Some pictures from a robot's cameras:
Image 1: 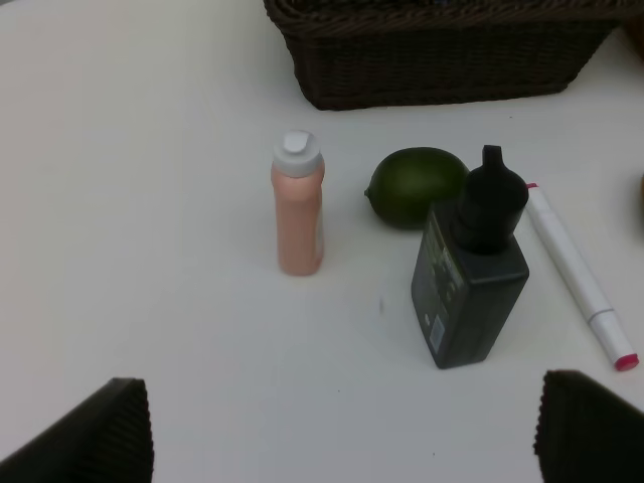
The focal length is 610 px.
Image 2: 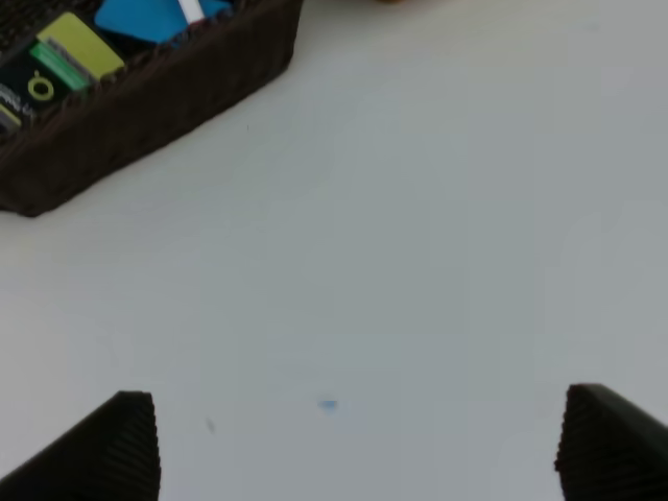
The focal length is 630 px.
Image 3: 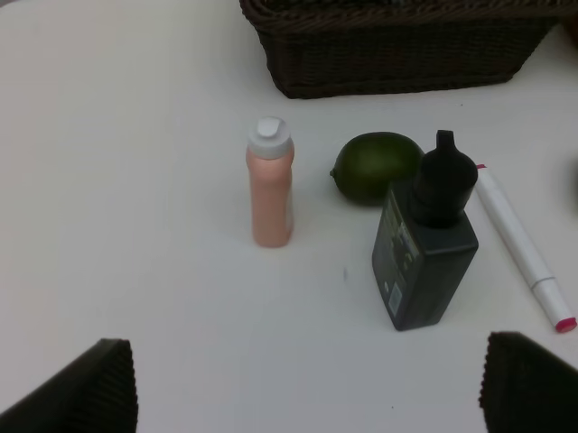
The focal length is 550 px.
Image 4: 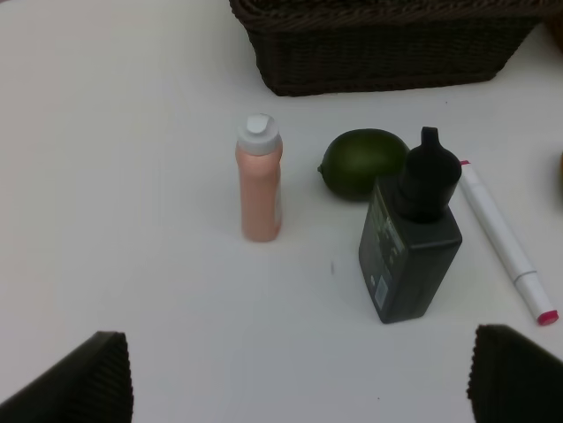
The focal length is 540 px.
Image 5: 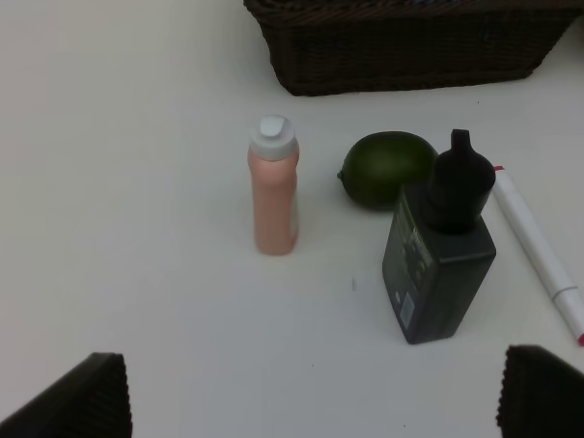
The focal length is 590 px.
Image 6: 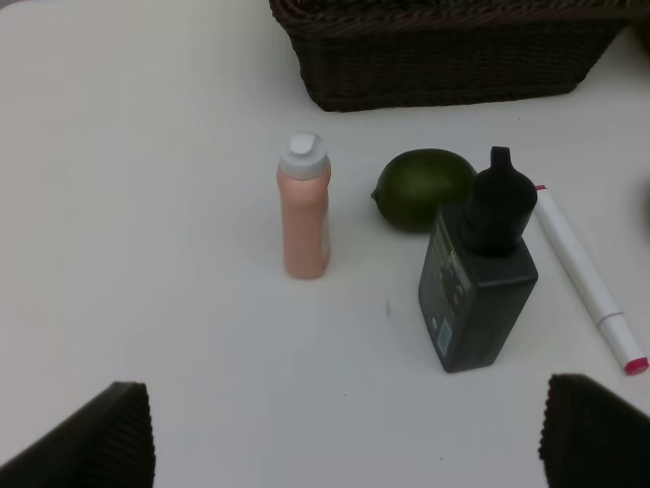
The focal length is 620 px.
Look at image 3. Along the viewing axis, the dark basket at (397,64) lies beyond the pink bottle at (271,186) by 0.136 m.
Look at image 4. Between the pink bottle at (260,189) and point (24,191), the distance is 0.222 m.
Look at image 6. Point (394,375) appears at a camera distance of 0.394 m.
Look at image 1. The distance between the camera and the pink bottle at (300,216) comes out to 0.381 m.
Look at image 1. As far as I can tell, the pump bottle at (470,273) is 0.309 m from the camera.
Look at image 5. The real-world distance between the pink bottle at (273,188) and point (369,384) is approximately 0.140 m.
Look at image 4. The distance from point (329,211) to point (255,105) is 0.147 m.
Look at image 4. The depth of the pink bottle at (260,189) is 0.381 m.
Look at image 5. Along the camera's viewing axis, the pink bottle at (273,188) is 0.373 m out.
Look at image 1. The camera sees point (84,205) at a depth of 0.474 m.
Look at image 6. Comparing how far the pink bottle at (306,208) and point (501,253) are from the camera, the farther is the pink bottle at (306,208).
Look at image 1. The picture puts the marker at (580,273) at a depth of 0.427 m.
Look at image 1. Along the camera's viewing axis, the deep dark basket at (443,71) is 0.510 m out.
